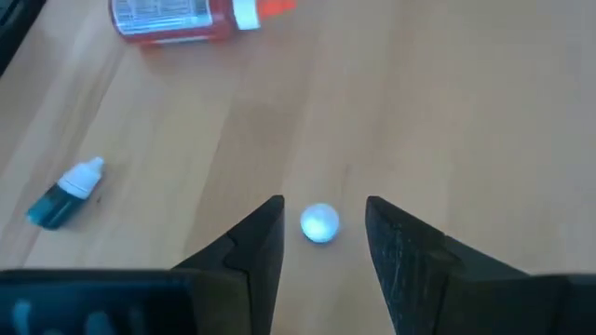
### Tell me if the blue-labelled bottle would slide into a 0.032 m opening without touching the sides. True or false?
true

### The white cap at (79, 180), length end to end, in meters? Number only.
0.024

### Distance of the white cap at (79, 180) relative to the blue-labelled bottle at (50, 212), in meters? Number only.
0.022

